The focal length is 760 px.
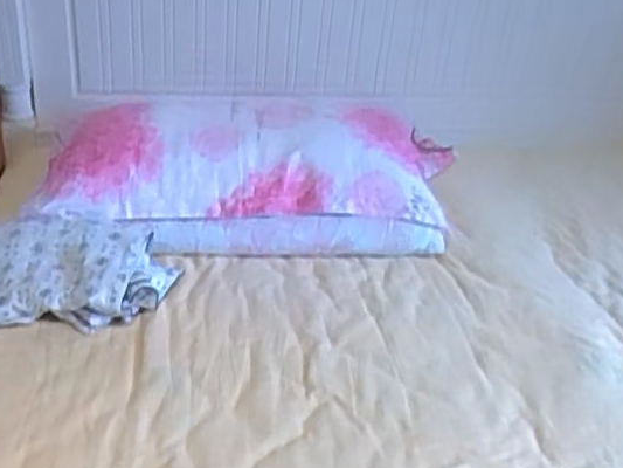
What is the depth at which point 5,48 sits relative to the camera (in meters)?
1.525

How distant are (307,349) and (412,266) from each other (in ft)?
1.011

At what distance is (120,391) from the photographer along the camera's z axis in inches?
38.22

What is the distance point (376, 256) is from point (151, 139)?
44.5 centimetres

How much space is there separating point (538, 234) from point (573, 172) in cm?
30.6

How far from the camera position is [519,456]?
95.3cm

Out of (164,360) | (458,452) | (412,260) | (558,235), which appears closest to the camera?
(458,452)

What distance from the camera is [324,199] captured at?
132.0 centimetres

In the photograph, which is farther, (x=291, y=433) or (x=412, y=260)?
(x=412, y=260)

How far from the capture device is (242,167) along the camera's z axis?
1.343 meters

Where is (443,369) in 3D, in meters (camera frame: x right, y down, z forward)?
(0.185, 0.192, 1.089)

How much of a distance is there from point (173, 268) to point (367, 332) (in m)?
0.335

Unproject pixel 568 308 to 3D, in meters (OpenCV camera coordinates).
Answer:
(0.402, 0.119, 1.240)

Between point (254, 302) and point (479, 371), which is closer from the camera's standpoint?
point (479, 371)

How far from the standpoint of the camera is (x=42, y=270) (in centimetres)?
112.5

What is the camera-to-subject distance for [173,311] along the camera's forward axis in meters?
1.154

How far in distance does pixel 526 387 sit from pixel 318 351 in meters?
0.291

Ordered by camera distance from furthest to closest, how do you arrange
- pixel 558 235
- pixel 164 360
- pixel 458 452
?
pixel 558 235 → pixel 164 360 → pixel 458 452

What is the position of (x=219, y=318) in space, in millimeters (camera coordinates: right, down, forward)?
(-142, 130, 1152)

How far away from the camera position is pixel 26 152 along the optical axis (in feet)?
5.121

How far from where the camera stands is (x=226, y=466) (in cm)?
89.6

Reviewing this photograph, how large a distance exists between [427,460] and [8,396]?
1.815ft

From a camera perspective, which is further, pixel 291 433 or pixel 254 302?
pixel 254 302
